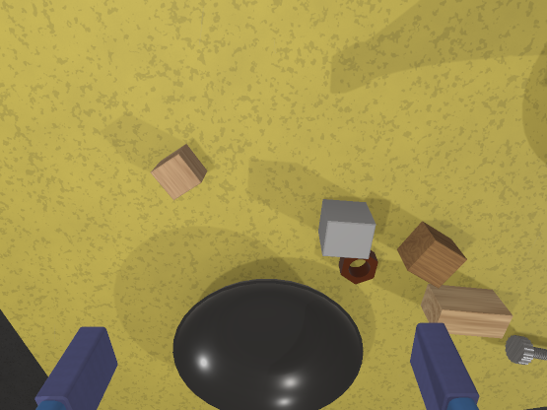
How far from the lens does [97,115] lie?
320 millimetres

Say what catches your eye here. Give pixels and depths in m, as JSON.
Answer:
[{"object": "bowl", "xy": [267, 349], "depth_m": 0.423}, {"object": "block", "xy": [179, 171], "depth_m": 0.309}, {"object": "nut", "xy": [359, 271], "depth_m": 0.372}, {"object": "cube", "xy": [431, 254], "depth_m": 0.328}]

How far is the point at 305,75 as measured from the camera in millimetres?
303

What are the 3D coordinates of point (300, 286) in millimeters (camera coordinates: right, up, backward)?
(24, -72, -340)

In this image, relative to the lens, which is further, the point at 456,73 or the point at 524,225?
the point at 524,225

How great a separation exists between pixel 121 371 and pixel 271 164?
308mm

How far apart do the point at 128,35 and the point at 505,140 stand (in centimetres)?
31.4

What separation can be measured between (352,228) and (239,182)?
106mm

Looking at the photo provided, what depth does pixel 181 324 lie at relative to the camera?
1.187ft

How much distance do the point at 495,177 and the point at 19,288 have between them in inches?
18.58

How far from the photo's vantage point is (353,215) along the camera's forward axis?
32.1cm

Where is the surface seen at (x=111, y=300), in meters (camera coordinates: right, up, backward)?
(-0.168, -0.099, -0.402)

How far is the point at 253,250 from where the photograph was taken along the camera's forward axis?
37.3cm

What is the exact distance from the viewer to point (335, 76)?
0.993 ft

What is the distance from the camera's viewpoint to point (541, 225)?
0.355 m

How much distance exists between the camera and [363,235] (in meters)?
0.313
